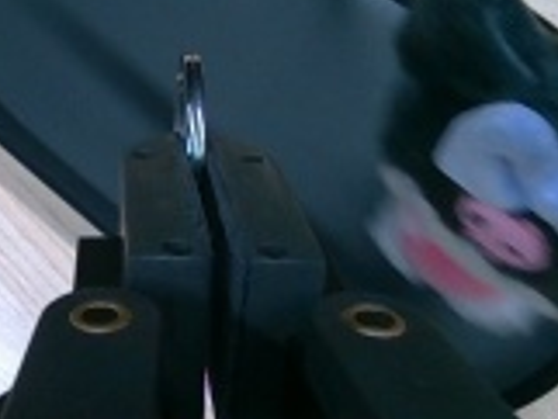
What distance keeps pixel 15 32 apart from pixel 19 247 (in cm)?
9.2

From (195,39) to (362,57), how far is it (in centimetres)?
6.6

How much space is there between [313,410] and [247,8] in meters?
0.25

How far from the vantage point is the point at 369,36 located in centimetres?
30.2

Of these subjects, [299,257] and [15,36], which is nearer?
[299,257]

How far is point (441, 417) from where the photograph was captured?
65 millimetres

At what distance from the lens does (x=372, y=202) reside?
29.3cm

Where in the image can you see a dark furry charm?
[542,188]

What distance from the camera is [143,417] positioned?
0.06 meters

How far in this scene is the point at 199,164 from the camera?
107 mm

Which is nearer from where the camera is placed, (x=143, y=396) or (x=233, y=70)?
(x=143, y=396)

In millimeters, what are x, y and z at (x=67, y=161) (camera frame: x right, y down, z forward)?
(-85, -20, 295)

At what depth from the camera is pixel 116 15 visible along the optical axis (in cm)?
30.4

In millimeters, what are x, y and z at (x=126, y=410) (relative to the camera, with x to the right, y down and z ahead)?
(-12, 16, 61)

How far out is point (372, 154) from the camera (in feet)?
0.97

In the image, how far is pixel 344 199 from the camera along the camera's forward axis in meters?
0.29
